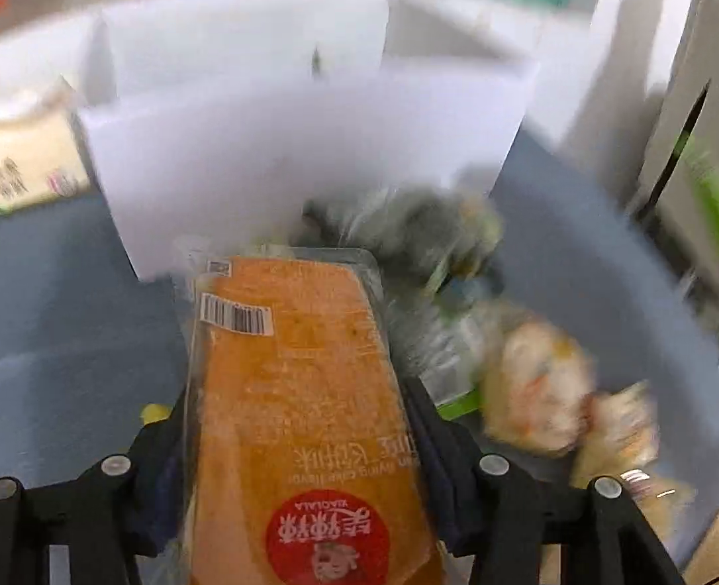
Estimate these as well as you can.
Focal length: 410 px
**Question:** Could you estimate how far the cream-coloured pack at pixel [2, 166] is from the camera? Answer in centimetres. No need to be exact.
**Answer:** Approximately 20 centimetres

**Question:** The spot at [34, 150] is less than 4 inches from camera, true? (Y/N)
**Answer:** N

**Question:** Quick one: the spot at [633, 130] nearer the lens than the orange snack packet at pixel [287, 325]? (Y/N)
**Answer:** N

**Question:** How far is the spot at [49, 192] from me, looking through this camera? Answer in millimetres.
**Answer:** Approximately 241 millimetres

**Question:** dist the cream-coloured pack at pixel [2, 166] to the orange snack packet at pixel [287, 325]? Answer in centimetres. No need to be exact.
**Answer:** Approximately 27 centimetres

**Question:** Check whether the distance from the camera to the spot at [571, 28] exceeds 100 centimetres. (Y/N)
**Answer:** N

